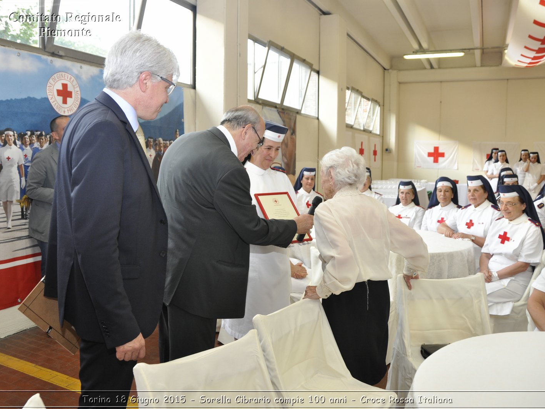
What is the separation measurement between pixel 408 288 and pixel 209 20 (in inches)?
182

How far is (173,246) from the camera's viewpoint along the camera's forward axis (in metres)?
2.00

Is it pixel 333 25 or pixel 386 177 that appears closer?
pixel 333 25

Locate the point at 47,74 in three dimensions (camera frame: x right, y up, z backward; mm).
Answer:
(-1902, 1100, -3794)

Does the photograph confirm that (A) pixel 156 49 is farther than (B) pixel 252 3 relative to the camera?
No

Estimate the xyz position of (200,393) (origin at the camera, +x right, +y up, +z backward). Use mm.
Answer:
(-226, -593, -1417)

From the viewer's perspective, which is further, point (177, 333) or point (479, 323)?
point (479, 323)

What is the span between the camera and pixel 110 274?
1.39 meters

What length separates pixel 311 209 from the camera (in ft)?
9.87

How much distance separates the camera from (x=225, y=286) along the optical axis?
6.63ft

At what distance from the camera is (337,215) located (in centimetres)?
218

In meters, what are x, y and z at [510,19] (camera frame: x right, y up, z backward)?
(4.80, 3.74, -9.18)

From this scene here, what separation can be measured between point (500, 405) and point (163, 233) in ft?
3.99

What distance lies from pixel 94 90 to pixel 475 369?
12.9 ft

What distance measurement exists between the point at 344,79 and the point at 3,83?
7843 mm

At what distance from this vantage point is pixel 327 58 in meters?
9.79

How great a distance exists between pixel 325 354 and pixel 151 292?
0.92 meters

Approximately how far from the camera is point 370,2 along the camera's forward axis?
9.98 meters

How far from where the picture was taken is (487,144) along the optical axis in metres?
15.0

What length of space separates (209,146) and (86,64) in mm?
2886

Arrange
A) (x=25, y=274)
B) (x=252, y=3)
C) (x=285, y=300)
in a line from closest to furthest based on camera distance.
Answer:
(x=285, y=300)
(x=25, y=274)
(x=252, y=3)

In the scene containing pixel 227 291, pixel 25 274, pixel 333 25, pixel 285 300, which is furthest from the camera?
pixel 333 25

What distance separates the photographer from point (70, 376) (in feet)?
9.94
